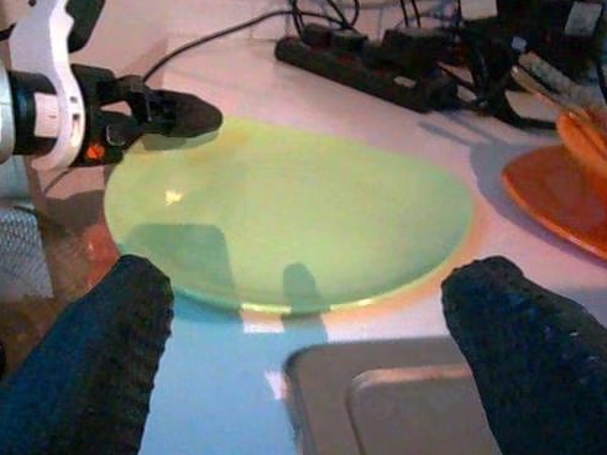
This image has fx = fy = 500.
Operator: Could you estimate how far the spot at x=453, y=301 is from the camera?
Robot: 10.0 cm
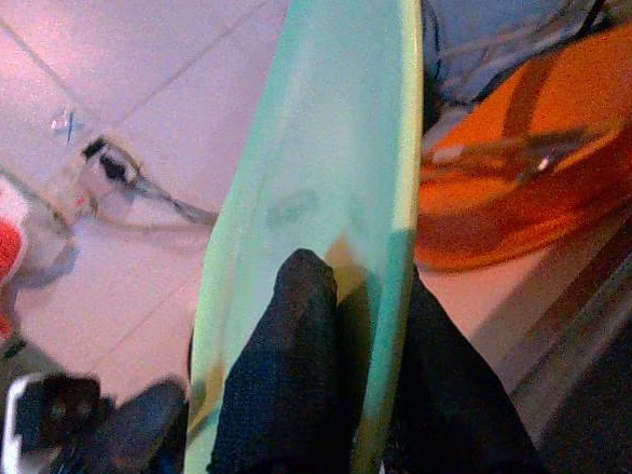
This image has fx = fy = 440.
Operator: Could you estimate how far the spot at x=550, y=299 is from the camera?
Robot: 23.8 cm
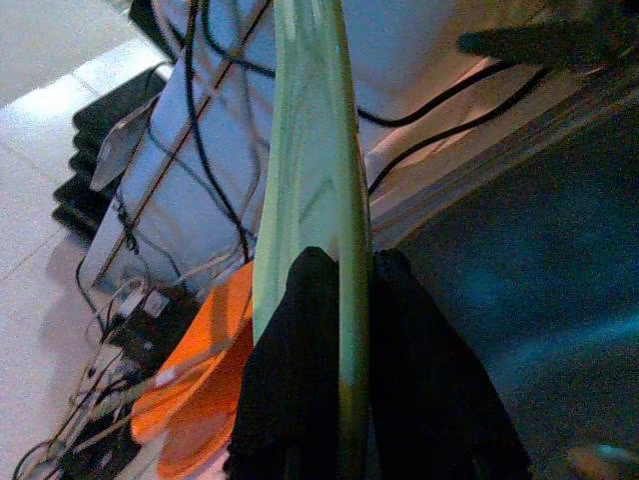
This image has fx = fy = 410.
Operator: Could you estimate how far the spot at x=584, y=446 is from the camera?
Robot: 28.4 cm
